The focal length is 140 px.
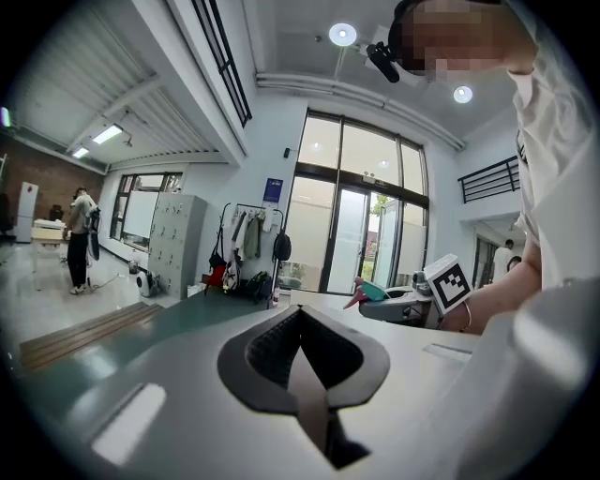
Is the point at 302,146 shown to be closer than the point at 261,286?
No

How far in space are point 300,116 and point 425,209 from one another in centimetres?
372.8

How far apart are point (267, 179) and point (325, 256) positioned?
181.5cm

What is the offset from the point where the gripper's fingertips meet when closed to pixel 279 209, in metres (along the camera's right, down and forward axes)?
(-0.341, -0.550, 2.318)

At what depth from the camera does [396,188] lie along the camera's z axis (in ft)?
9.081

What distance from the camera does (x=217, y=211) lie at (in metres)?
2.386

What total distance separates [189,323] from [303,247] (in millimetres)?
2138

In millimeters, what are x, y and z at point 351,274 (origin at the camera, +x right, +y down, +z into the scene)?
(1069, 745, 2771)

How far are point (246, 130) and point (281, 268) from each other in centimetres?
295.5

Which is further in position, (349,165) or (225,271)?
(349,165)

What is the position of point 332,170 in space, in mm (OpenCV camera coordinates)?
(692, -1413, 2747)

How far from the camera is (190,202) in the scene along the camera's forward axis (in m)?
1.954

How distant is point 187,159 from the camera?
2309 millimetres

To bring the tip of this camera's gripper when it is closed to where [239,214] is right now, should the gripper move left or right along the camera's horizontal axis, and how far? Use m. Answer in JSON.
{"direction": "left", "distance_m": 0.904}

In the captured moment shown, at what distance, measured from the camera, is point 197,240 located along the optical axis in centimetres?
226.8

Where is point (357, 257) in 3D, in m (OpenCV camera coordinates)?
(1.207, 0.399, 2.786)

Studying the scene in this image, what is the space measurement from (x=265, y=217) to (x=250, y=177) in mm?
925

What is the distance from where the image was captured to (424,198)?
9.215 feet

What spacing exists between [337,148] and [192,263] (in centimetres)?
378.5

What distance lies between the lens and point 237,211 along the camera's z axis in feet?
6.921

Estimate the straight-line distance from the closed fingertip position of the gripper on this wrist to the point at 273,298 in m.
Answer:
2.365

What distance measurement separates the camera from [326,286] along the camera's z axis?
2714 millimetres

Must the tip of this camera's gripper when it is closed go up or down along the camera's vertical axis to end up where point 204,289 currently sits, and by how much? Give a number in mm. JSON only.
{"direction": "down", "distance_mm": 742}

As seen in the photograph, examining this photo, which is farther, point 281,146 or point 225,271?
point 281,146

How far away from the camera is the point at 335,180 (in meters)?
2.755
